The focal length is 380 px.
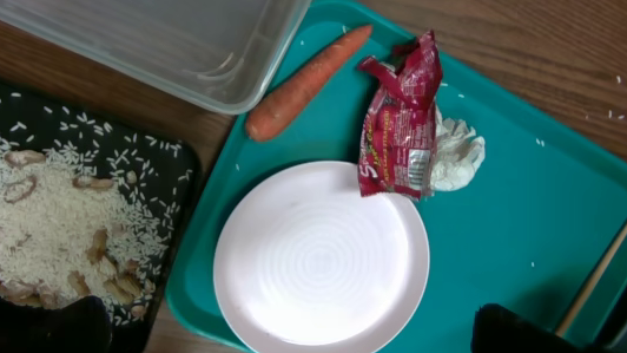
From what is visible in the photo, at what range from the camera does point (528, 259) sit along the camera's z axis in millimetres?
386

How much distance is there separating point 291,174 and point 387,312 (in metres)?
0.158

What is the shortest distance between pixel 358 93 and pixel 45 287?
30.3cm

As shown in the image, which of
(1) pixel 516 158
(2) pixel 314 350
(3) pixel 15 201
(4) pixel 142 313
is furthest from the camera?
(1) pixel 516 158

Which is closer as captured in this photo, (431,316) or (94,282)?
(94,282)

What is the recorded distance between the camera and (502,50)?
1.159ft

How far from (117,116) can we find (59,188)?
0.236 ft

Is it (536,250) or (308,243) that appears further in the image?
(536,250)

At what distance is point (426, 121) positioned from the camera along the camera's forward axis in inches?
12.17

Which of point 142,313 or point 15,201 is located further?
point 142,313

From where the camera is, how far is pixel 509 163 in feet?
1.205

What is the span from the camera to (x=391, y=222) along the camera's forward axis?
0.339m

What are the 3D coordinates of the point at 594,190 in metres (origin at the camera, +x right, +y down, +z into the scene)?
(0.276, 0.014, 0.390)

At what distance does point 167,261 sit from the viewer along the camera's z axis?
316 millimetres

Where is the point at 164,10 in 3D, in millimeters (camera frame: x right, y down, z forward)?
(-116, -129, 291)

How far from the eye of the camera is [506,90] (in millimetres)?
360

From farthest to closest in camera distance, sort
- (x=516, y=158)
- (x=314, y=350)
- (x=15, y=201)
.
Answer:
(x=516, y=158) → (x=314, y=350) → (x=15, y=201)

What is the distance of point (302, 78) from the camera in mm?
297

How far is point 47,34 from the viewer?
0.892 feet

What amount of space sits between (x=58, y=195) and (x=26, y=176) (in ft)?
0.089

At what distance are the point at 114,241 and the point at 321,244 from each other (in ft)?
0.565

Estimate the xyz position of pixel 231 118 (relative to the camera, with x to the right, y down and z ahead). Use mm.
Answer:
(-68, -47, 313)

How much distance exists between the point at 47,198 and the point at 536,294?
1.500ft
